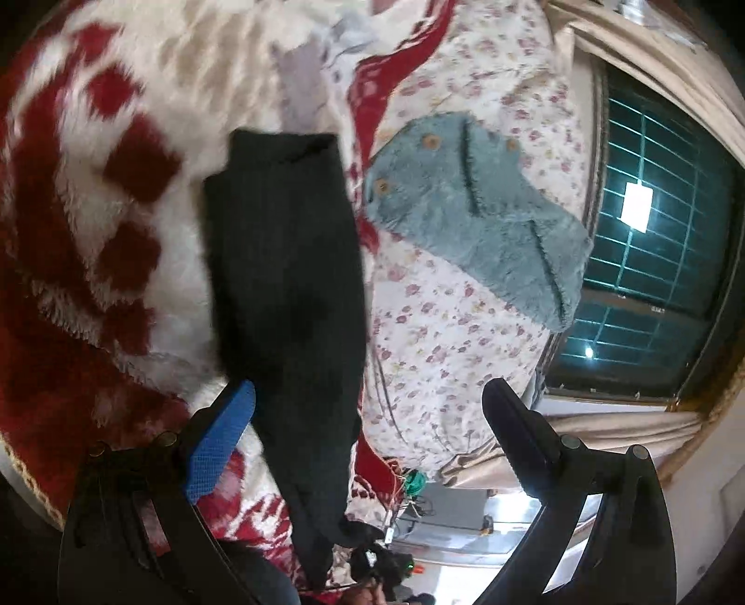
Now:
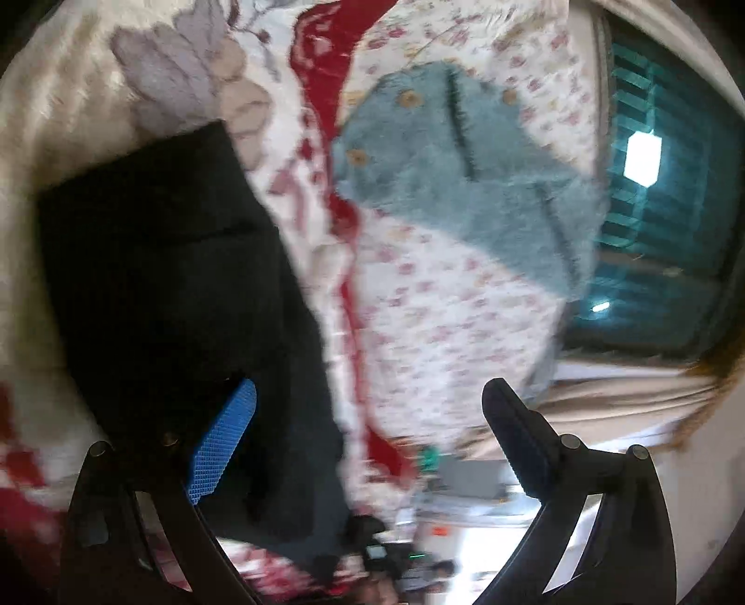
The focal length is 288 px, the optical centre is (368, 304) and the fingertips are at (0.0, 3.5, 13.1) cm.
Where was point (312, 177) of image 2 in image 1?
[354, 195]
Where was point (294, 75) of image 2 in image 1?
[350, 110]
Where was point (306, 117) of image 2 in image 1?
[355, 146]
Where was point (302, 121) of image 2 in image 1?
[352, 148]
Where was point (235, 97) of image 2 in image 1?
[323, 120]
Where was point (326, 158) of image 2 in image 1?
[362, 182]
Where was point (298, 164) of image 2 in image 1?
[348, 181]
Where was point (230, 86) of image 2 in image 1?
[320, 111]
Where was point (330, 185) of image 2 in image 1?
[363, 205]
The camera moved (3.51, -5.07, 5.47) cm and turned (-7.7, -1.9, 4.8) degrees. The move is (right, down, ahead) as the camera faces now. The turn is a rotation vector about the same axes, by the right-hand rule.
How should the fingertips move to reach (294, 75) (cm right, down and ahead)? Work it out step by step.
Same point in image 1: (350, 110)
Lens distortion: too large to triangulate
Depth by eye ~ 19.6 cm
Right of the camera ~ -6.9 cm
Down from the camera ~ -21.2 cm
Offset = (right, down, depth) - fingertips = (-6.9, -21.2, 19.6) - (0.0, 3.5, 13.1) = (-6.9, -24.7, 6.5) cm
Is that point where the fingertips would close? no
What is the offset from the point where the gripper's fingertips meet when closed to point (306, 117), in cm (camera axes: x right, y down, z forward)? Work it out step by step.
Same point in image 1: (355, 146)
Lens distortion: too large to triangulate
Depth by eye ~ 22.3 cm
Right of the camera ~ -5.9 cm
Down from the camera ~ -17.4 cm
Offset = (right, down, depth) - fingertips = (-5.9, -17.4, 22.3) - (0.0, 3.5, 13.1) = (-5.9, -20.9, 9.2) cm
Is that point where the fingertips would close? no
